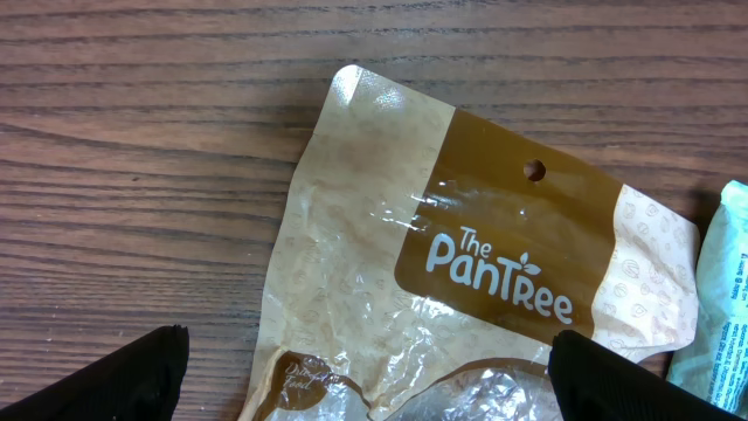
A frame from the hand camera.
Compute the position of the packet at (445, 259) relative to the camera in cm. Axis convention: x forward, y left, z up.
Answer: (12.5, -2.5, -1.7)
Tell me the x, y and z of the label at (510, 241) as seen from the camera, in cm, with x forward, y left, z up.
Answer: (12.8, -4.7, -1.1)
